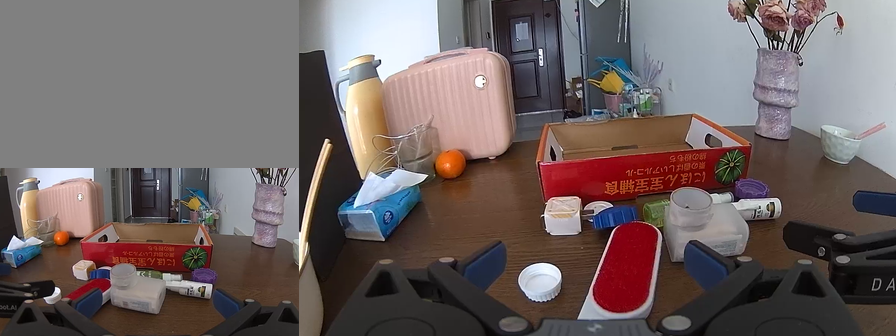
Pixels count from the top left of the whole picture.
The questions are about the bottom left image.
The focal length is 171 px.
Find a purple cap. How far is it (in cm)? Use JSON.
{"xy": [204, 275], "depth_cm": 34.9}
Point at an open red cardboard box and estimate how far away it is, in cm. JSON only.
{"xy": [146, 256], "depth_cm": 39.6}
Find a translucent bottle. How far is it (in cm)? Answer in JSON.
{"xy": [137, 295], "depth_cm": 26.0}
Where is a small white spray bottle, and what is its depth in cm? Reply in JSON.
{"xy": [192, 288], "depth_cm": 29.9}
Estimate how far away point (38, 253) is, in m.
0.501
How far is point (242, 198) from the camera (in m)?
1.304
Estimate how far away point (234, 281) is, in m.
0.357
